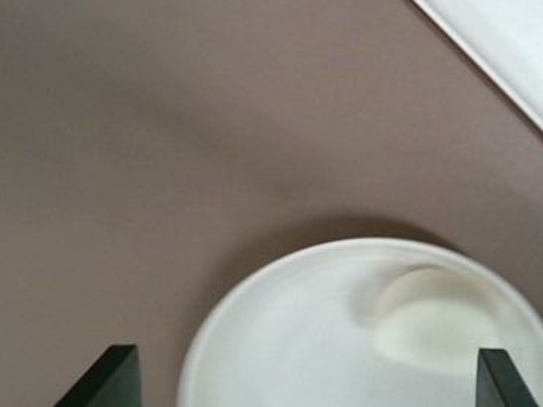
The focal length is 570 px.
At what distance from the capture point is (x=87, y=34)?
0.287m

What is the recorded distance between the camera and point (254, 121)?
0.286 m

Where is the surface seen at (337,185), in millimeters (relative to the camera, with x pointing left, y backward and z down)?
(-34, -289, -10)

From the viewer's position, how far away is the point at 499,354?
0.140 meters

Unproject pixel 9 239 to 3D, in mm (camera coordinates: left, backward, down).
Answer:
(137, -322, 18)

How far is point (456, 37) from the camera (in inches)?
10.10

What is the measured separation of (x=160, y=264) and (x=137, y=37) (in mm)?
117

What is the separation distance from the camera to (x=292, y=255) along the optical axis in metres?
0.274

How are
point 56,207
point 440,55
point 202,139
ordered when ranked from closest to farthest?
point 440,55 < point 202,139 < point 56,207

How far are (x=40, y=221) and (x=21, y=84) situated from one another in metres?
0.071

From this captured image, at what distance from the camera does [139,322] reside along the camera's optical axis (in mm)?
325

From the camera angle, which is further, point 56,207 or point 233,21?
point 56,207

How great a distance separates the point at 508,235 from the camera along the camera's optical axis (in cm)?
28.3

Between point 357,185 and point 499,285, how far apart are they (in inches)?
3.33

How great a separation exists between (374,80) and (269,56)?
0.052 meters

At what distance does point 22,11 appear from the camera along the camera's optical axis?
28.8 centimetres

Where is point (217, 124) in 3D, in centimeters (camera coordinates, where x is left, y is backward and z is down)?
(2.6, -29.0, -4.0)

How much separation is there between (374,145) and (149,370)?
0.578 feet

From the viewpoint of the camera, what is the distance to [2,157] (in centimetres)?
31.0

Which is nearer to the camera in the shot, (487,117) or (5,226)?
(487,117)

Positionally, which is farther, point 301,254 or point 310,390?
point 310,390

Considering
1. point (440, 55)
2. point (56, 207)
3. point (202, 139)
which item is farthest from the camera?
point (56, 207)

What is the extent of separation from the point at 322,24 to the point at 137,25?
0.090 metres
